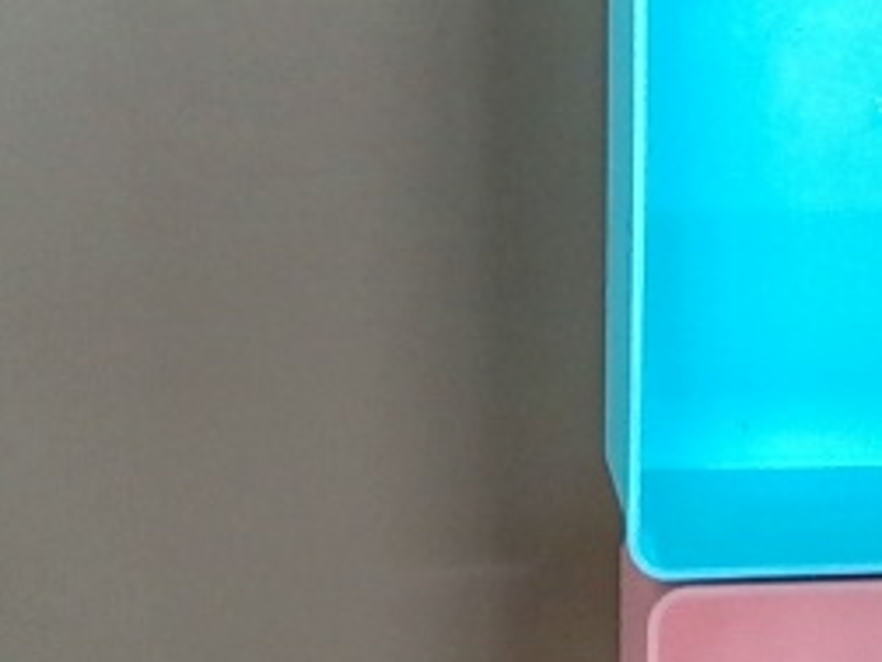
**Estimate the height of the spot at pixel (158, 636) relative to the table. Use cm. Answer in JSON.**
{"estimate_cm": 0.0}

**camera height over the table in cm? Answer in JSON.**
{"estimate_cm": 55.9}

